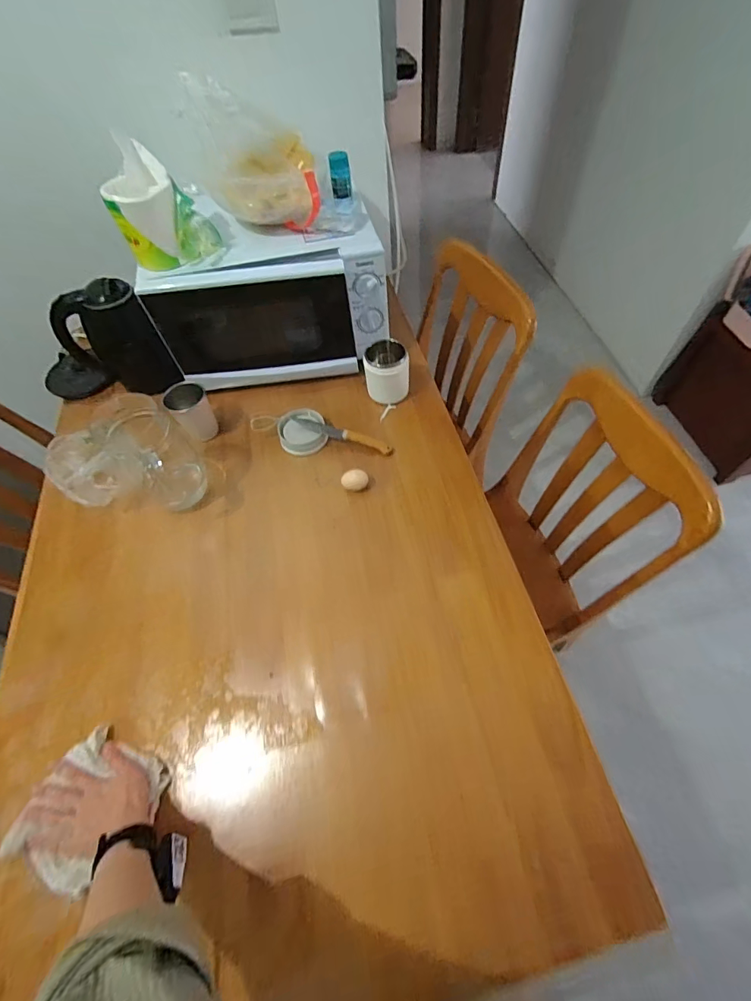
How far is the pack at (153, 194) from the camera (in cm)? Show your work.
Edge pixels: (112, 134), (222, 250)
Actual size ≈ 27.4 cm
Size in pixels = √((222 - 112)² + (250 - 134)²) = 160 px
Focal length ≈ 420 px
Distance from the camera = focal length × actual size / size in pixels = 420 × 27.4 / 160 = 71.9 cm
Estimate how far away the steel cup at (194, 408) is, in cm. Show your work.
Edge pixels: (172, 386), (216, 436)
Actual size ≈ 13.3 cm
Size in pixels = √((216 - 172)² + (436 - 386)²) = 67 px
Distance from the camera = focal length × actual size / size in pixels = 420 × 13.3 / 67 = 83.4 cm
